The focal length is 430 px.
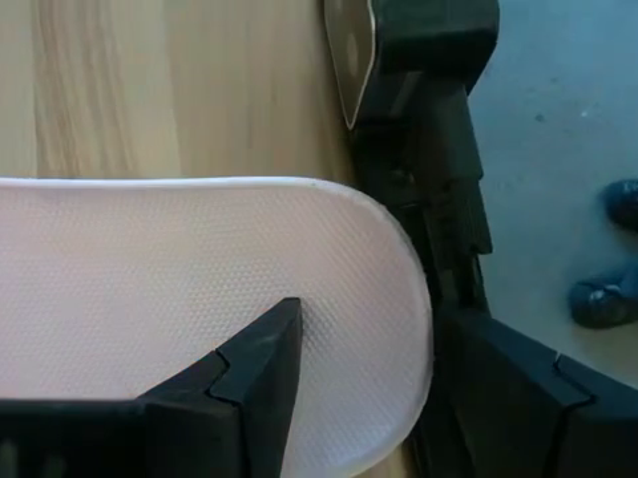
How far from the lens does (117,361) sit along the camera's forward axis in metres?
0.120

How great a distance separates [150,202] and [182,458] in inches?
3.73

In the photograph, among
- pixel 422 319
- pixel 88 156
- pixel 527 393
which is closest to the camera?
pixel 527 393

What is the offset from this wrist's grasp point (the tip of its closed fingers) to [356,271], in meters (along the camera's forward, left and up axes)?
(0.007, 0.000, 0.011)

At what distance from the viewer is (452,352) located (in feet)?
0.289

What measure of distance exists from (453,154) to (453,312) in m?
0.036

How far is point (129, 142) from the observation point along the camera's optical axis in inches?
5.24

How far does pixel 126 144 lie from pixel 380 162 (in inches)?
3.07

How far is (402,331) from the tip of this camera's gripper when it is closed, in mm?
13

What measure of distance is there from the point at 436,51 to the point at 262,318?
67 mm

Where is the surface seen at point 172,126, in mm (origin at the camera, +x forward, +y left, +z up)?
(133, 45, 35)

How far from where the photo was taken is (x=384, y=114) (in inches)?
4.41

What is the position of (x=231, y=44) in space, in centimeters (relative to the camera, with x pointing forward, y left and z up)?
(13.9, 2.8, 6.3)

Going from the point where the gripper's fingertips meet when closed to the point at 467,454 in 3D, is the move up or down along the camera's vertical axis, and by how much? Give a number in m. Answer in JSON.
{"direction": "down", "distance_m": 0.035}

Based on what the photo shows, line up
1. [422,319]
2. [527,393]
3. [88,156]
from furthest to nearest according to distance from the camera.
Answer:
[88,156] → [422,319] → [527,393]

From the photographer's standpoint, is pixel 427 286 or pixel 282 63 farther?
pixel 282 63

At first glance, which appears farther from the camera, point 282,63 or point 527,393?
point 282,63

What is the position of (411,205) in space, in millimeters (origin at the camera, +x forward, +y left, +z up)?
(120, -26, 9)

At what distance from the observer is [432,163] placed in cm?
10.7

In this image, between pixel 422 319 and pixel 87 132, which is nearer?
pixel 422 319

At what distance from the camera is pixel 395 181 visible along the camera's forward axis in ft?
0.399

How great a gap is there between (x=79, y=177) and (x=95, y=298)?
0.038 m

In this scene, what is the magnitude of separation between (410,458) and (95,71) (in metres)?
0.152

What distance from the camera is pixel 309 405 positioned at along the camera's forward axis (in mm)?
113

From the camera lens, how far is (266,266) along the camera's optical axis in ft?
0.390

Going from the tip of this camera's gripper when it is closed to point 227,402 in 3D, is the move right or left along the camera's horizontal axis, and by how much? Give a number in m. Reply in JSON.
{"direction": "left", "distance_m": 0.023}

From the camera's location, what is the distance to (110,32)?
14.2cm
